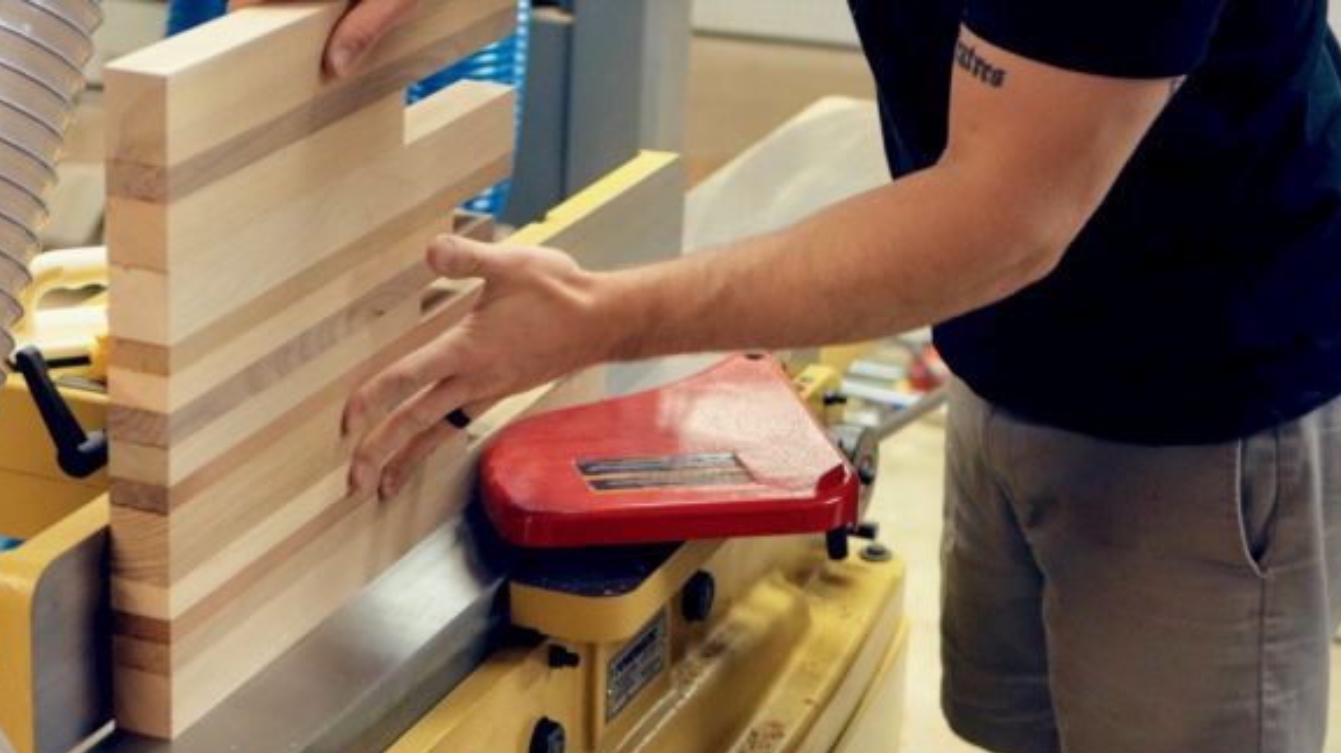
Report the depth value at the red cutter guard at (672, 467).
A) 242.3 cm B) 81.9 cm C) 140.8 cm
A
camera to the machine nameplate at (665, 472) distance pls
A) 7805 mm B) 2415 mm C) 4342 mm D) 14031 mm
B
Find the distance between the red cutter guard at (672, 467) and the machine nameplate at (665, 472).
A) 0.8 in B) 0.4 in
B
